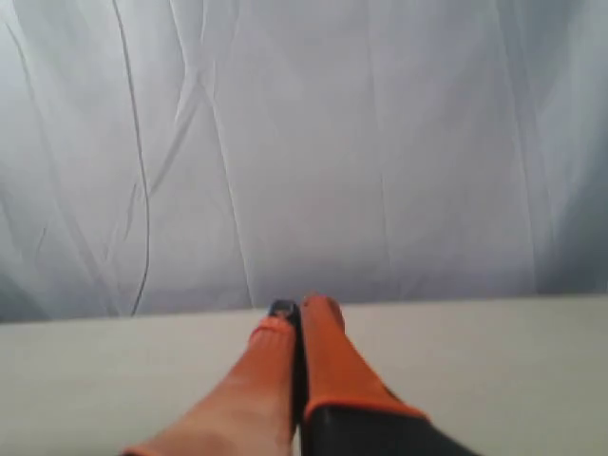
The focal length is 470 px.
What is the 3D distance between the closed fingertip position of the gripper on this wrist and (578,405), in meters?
0.483

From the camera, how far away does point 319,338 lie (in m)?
0.093

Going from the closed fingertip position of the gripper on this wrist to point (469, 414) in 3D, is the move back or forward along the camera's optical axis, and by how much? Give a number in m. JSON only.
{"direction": "forward", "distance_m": 0.363}

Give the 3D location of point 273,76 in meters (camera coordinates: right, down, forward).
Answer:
(-0.044, -0.197, 0.701)

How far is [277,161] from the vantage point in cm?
74.2

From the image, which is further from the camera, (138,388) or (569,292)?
(569,292)

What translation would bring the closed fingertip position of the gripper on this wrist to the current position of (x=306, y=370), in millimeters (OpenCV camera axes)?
(1, 0, -29)

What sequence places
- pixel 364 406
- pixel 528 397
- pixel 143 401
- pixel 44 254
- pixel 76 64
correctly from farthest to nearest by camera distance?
pixel 44 254 → pixel 76 64 → pixel 143 401 → pixel 528 397 → pixel 364 406

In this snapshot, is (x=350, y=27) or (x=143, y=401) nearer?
(x=143, y=401)

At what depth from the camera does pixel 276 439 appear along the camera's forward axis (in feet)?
0.201

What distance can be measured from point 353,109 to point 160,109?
0.304 m

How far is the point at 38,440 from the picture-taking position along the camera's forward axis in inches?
20.67

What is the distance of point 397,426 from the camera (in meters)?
0.066

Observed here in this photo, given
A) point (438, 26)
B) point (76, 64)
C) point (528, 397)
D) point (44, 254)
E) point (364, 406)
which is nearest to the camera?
point (364, 406)

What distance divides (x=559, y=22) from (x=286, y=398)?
0.707m

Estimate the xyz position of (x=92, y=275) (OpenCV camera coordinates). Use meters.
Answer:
(-0.390, 0.126, 0.875)

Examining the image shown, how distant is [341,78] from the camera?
2.258 ft

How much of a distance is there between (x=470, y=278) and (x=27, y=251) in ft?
2.598

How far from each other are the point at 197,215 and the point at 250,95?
0.733 feet

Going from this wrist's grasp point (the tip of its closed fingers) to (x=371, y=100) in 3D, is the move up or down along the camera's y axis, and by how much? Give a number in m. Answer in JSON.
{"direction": "up", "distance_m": 0.191}

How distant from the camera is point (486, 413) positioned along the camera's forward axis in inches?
18.98

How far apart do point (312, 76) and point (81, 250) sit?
523 millimetres

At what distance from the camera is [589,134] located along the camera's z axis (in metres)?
0.667

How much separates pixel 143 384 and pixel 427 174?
0.492 m

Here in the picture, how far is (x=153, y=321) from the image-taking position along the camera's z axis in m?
0.753

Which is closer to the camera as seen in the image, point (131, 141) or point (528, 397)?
point (528, 397)

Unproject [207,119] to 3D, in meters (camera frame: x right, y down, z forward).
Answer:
(-0.149, -0.140, 0.736)
